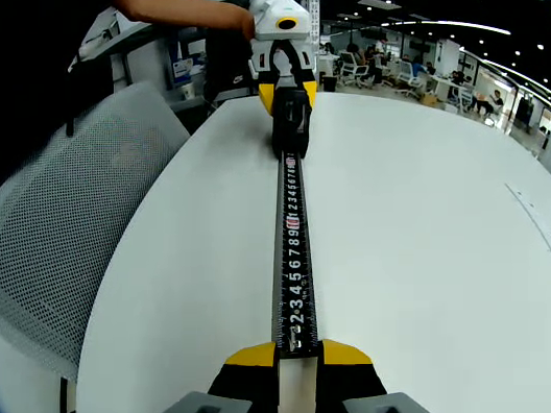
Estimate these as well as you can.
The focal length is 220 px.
> I want to know how far the blade seen at (294, 270) is from the camera.
14.4cm or so.
> I want to know how far the spot at (201, 168) is from the camera.
28.3cm or so.
> I want to know how far the spot at (312, 103) is from the camera.
26.9cm or so.
> I want to know how far the spot at (135, 304) is from the camera.
14.3cm or so.
> I want to know how far the spot at (373, 73) is from the camera.
357.7cm or so.
> I want to know how far the spot at (280, 252) is from the camera.
15.8cm or so.
> I want to know how far the blade seen at (294, 270) is from the spot at (135, 304).
Somewhere around 13.5cm.
> Compute the norm of the vector from the spot at (201, 168) to the spot at (312, 103).
They're about 16.8cm apart.
